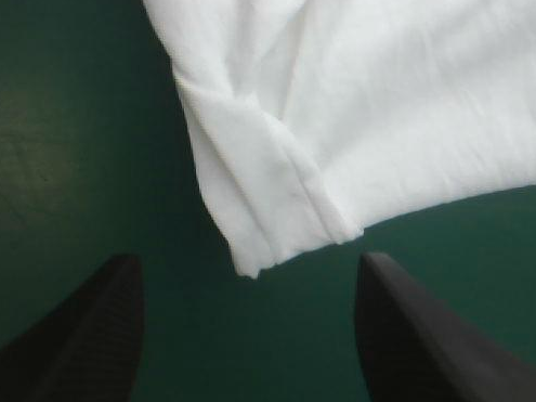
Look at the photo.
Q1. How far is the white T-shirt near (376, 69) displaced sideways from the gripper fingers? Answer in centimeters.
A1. Right 4.7 cm

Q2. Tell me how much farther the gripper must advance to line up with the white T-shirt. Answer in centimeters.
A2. Around 9.6 cm

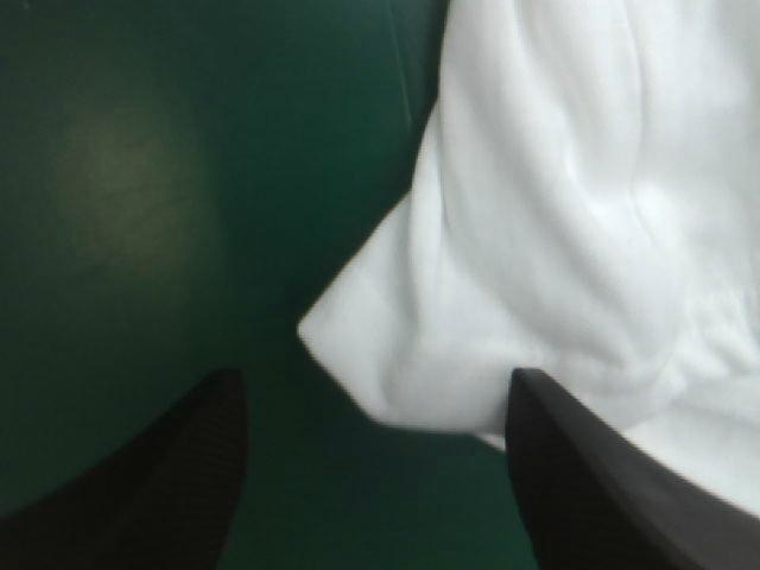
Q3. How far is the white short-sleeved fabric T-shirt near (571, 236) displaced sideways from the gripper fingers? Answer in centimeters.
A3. Right 3.9 cm

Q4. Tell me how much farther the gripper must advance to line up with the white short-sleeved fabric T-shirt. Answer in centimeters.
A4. Around 1.2 cm

